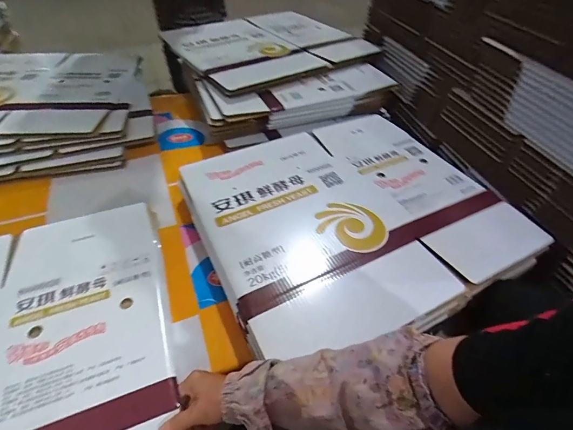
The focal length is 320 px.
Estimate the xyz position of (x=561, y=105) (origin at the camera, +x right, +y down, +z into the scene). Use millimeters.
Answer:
(521, -207, 601)

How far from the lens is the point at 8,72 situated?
1.059 meters

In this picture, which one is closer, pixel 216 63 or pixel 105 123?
pixel 105 123

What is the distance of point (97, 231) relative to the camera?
2.082 feet

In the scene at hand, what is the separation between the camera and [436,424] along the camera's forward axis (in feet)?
0.996

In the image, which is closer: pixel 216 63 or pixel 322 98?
pixel 322 98

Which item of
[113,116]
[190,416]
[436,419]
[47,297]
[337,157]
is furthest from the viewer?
[113,116]

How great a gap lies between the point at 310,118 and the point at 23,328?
78.6 cm

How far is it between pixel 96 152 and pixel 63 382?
1.979ft

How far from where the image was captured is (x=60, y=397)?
429 millimetres

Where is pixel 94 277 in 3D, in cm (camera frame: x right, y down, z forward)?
(-33.8, 11.0, 55.9)

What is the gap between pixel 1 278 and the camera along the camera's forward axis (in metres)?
0.557

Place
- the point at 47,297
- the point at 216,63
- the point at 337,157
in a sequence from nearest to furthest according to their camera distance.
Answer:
the point at 47,297
the point at 337,157
the point at 216,63

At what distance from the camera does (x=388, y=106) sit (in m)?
1.075

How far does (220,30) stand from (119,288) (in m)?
1.049

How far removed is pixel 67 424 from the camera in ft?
1.340

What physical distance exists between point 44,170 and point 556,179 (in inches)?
46.62

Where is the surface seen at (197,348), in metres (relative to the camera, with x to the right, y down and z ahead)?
(-0.148, 0.222, 0.530)

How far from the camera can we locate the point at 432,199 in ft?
2.242

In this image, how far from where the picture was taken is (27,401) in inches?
16.80

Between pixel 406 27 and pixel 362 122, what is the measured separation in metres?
0.465

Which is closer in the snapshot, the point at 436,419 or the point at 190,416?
the point at 436,419

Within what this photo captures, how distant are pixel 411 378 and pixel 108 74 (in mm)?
1205
